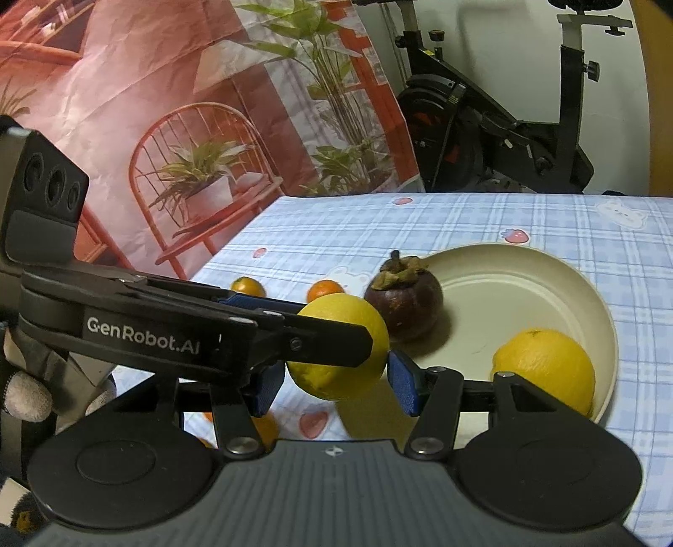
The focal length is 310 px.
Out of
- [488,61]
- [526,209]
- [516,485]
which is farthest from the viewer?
[488,61]

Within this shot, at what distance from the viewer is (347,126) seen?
93.5cm

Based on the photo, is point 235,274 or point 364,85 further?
point 364,85

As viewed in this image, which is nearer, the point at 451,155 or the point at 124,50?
the point at 124,50

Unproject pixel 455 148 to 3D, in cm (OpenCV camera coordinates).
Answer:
(43.9, -47.1, 101.2)

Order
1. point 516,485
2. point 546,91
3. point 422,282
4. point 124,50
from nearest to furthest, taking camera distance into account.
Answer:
1. point 516,485
2. point 422,282
3. point 124,50
4. point 546,91

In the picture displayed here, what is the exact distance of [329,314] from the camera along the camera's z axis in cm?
13.9

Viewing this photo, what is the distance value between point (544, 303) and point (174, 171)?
0.882 m

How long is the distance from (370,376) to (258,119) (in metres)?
0.879

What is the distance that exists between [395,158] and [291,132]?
394 millimetres

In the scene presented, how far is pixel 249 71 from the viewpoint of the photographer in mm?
734

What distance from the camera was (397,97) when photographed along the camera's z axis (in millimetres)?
1060

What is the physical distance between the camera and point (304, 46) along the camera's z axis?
2.503 feet

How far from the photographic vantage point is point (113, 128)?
0.617 m

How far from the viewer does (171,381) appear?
3.13 inches

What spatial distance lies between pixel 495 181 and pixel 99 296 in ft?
4.206

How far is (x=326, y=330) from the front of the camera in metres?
0.123

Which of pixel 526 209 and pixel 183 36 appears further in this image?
pixel 183 36

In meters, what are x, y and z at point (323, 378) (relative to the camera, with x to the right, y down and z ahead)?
(-0.005, 0.043, 0.131)

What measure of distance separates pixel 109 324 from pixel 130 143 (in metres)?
0.858

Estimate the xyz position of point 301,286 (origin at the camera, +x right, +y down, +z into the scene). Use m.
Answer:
(-0.037, 0.009, 0.352)

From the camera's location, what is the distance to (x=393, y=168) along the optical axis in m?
1.067

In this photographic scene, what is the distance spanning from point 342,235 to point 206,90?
66.5 centimetres
